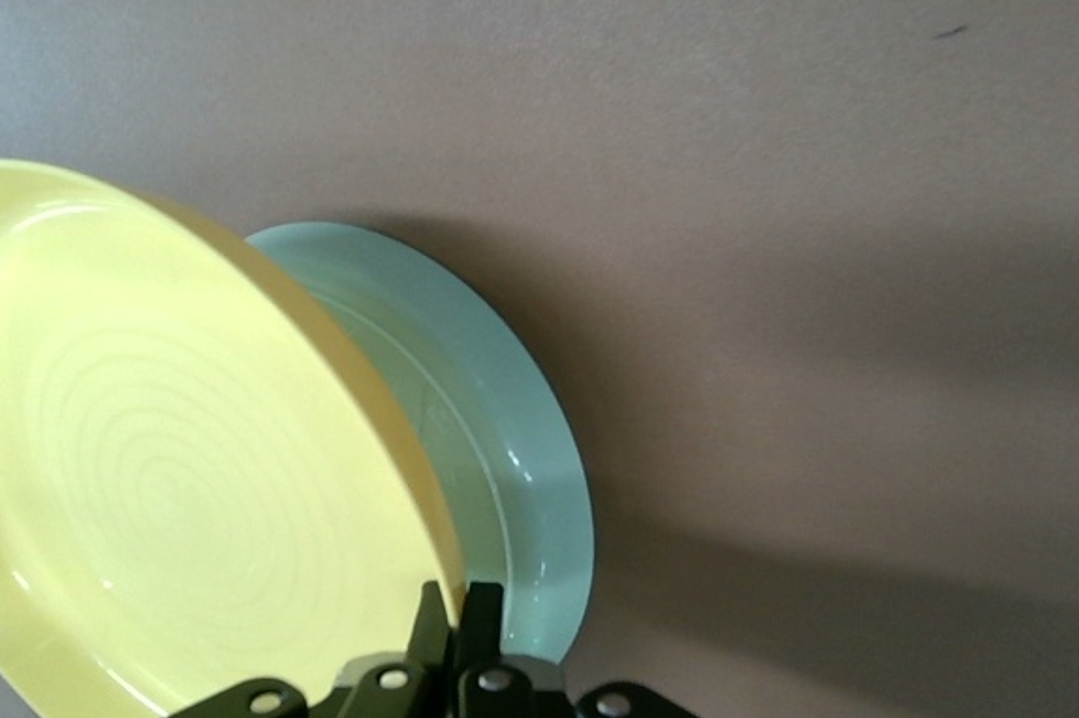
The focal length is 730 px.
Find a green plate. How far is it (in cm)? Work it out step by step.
Pixel: (502, 457)
Endpoints: (345, 225), (585, 613)
Size in the image = √((585 - 345)² + (613 - 225)²) = 456 px
Actual size ≈ 13.2 cm
Distance from the camera = focal length · actual size / size in the image = 730 · 13.2 / 456 = 21.1 cm
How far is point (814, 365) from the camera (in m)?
0.169
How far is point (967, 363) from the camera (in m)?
0.155
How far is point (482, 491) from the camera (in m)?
0.199
